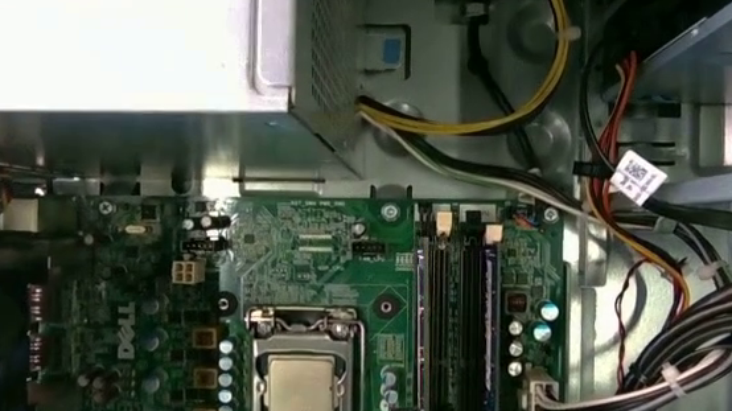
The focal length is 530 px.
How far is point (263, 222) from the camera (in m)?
0.241
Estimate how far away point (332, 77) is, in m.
0.150
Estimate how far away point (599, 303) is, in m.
0.241
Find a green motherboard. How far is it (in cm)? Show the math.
Pixel: (247, 337)
Edge pixels: (61, 366), (562, 366)
Span in the image = 562 - 61 = 501 px
Real span ~ 23.0 cm
Distance = focal length * real span / span in the image = 530 * 23.0 / 501 = 24.3 cm
